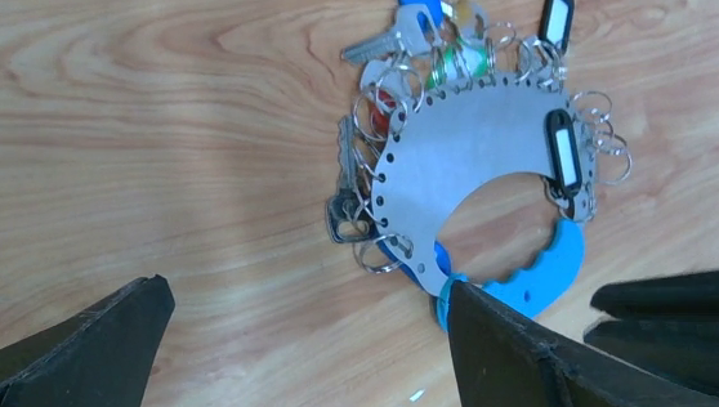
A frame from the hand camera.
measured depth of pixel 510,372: 0.10 metres
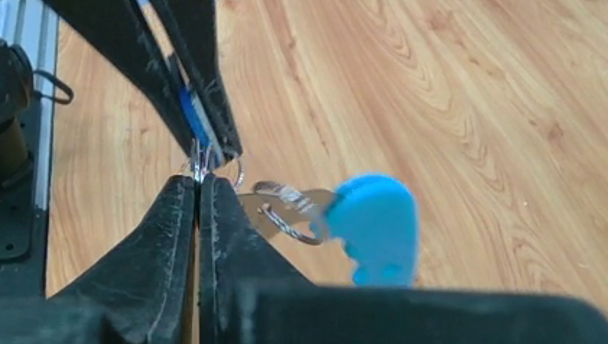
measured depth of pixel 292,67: 0.66 metres
